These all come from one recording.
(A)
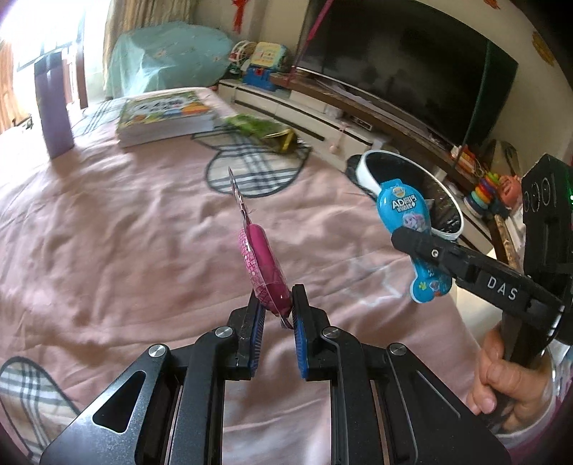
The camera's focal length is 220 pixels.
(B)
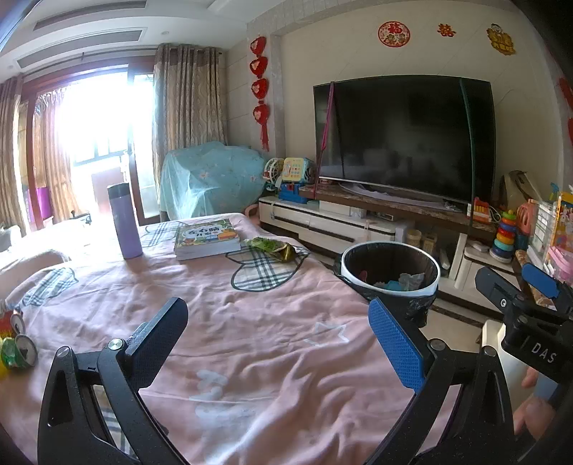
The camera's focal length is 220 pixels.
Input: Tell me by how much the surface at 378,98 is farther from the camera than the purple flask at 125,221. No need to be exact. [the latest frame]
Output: 59 centimeters
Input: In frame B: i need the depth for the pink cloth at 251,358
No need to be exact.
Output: 23 centimeters
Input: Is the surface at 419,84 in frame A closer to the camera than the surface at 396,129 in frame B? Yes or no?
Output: yes
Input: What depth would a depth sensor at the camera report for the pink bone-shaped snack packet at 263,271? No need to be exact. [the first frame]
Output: 9 centimeters
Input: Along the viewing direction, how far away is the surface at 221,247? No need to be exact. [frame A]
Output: 18 centimeters
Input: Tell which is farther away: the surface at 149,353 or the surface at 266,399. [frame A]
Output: the surface at 266,399
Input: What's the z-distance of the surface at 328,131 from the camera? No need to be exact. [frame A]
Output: 106 centimeters
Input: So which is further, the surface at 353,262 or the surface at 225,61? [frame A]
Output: the surface at 225,61
